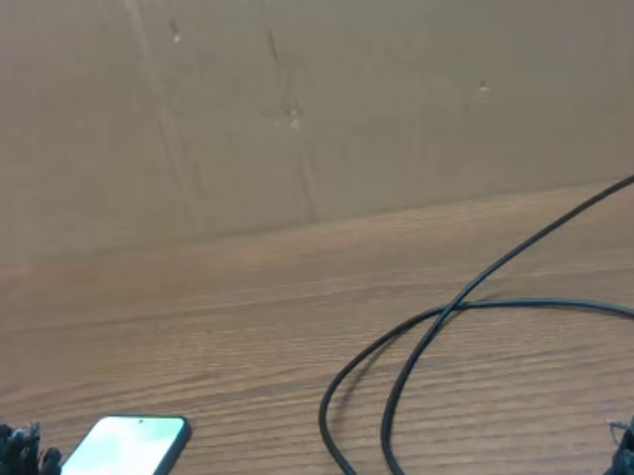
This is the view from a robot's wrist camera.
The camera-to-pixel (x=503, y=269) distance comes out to 0.481 meters.
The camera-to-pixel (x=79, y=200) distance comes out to 0.717 meters.
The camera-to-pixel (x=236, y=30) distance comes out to 0.592 meters.
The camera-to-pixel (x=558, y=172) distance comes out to 0.587 meters.
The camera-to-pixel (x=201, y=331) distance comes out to 0.511 meters.
